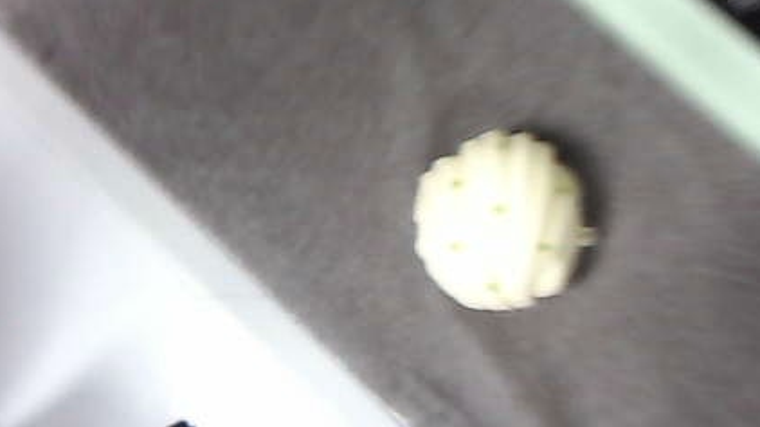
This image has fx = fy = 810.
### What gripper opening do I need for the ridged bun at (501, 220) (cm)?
Roughly 5.6 cm.

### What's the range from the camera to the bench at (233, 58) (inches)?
Somewhere near 11.6 in.

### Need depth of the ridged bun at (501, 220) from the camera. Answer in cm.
24.7 cm, roughly.

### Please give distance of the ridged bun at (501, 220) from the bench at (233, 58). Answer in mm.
Around 124 mm, point to point.

